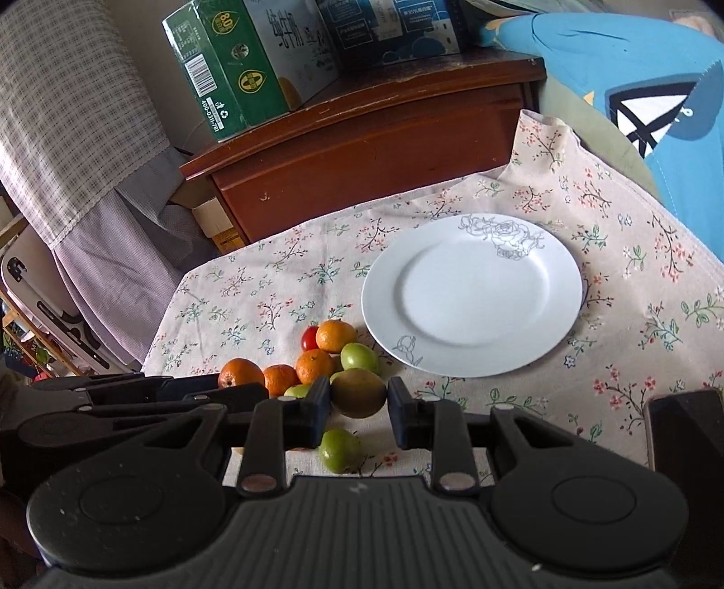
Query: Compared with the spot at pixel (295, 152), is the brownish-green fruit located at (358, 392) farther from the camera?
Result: No.
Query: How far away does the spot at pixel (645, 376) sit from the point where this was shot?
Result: Close to 18 centimeters.
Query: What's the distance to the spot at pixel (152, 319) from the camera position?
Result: Estimated at 63 centimeters.
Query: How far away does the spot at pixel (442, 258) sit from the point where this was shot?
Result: It's 33 centimeters away.
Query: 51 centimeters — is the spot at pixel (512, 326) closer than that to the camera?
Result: Yes.
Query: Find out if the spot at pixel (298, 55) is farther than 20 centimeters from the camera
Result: Yes.
